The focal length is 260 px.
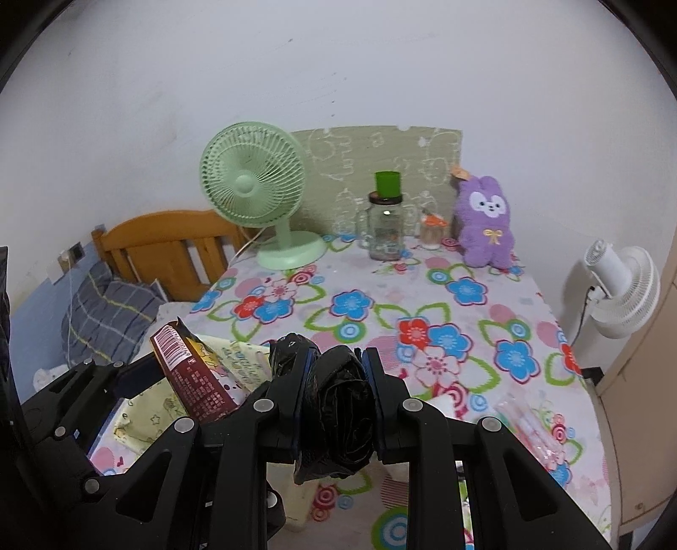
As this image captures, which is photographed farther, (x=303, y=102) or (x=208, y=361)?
(x=303, y=102)

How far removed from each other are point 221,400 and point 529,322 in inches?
18.26

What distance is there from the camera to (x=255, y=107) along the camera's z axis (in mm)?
517

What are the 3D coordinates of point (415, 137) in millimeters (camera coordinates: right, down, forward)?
(182, -353, 509)

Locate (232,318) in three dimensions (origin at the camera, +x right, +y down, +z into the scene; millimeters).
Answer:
(-190, 51, 447)

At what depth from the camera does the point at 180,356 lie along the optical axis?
0.110 meters

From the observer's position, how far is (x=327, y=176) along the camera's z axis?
0.609 metres

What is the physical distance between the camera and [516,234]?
0.577 metres

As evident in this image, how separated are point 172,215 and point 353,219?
0.586 meters

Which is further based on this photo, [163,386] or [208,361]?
[163,386]

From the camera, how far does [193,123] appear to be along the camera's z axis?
1.806 ft

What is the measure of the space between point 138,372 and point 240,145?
40.3 cm

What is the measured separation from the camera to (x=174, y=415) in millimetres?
242

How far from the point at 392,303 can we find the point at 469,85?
1.738 ft

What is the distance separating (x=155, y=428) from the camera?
21.1cm

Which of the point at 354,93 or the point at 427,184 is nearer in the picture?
the point at 354,93

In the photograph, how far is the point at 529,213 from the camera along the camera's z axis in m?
0.534

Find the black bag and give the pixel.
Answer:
[338,406]
